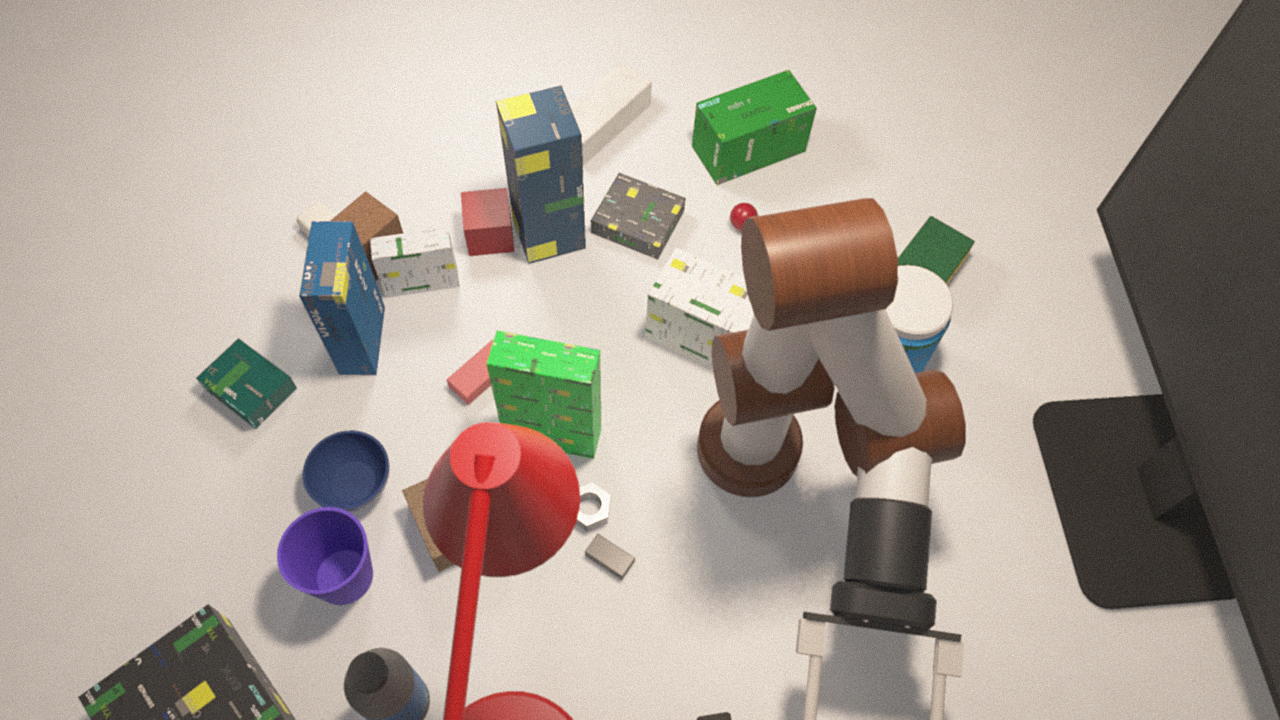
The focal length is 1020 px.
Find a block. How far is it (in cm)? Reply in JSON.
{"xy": [609, 556], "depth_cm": 98.5}
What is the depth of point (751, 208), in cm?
116.1
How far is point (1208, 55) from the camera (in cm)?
87.4
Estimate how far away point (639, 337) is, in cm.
111.5
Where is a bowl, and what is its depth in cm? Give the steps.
Position in the image: (346, 470)
Edges: (305, 461), (387, 478)
Apparent span = sqrt((387 - 305)**2 + (478 - 461)**2) = 84 px
True span ~ 8.1 cm
Depth = focal length * true span / apparent span = 1020 * 8.1 / 84 = 98.4 cm
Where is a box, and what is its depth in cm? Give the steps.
Position in the image: (544, 172)
Edges: (507, 179), (582, 169)
Apparent span = sqrt((582 - 507)**2 + (179 - 169)**2) = 76 px
True span ~ 7.7 cm
Depth = focal length * true span / apparent span = 1020 * 7.7 / 76 = 103.3 cm
